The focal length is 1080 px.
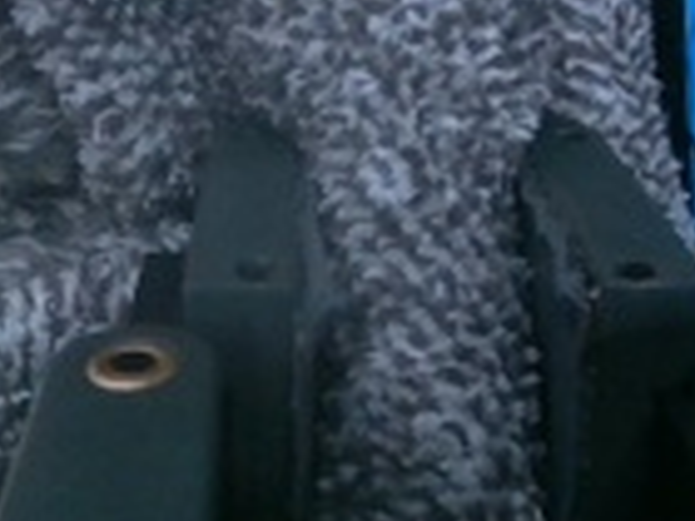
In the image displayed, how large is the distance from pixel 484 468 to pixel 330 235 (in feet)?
0.065

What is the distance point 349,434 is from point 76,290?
2.8 cm

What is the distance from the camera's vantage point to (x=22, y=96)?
0.088m

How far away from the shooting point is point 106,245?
9.3cm

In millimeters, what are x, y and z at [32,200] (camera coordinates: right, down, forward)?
(-28, -5, 95)

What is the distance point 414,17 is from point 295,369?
0.028 metres

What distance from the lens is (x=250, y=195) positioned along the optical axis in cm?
7.8

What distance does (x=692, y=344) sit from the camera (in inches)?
2.82

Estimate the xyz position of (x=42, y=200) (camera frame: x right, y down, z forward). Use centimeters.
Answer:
(-2.7, -0.5, 9.5)

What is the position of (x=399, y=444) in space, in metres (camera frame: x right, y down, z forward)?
(0.003, 0.013, 0.078)

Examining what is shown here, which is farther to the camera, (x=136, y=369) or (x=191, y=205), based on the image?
(x=191, y=205)

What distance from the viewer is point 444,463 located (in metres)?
0.078

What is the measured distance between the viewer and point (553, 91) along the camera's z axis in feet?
0.286

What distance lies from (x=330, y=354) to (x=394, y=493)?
10 millimetres

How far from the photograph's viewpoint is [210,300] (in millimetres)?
70

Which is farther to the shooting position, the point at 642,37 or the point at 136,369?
the point at 642,37

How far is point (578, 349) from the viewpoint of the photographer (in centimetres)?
7.2

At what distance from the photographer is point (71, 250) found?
0.306 ft

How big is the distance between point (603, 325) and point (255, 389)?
23 millimetres
